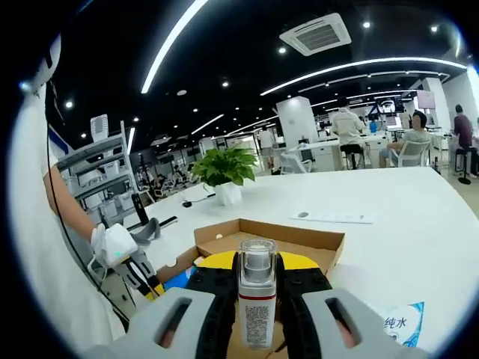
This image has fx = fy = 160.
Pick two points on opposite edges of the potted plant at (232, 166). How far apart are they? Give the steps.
Actual size ≈ 29.2 cm
Opposite edges: (212, 186), (251, 149)
Apparent size = √((251 − 212)² + (186 − 149)²) = 54 px
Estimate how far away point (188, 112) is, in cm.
439.3
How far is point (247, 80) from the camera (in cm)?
341.4
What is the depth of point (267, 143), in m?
5.280
